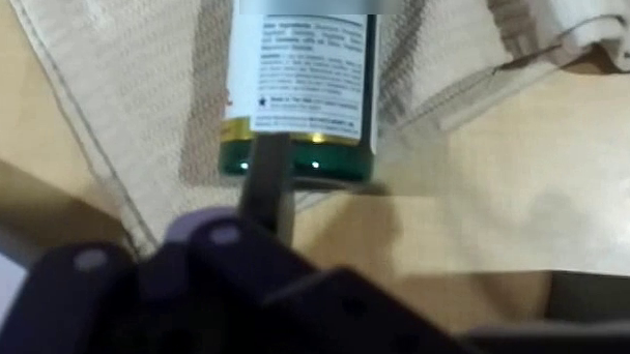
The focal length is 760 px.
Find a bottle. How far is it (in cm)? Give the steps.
Position in the image: (301, 75)
Endpoints: (233, 10), (378, 23)
Apparent span = sqrt((378 - 233)^2 + (23 - 10)^2) = 146 px
True span: about 4.8 cm
Distance = focal length * true span / apparent span = 760 * 4.8 / 146 = 25.0 cm
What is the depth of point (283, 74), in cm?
23.8
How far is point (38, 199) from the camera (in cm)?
27.1
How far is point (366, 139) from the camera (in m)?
0.242
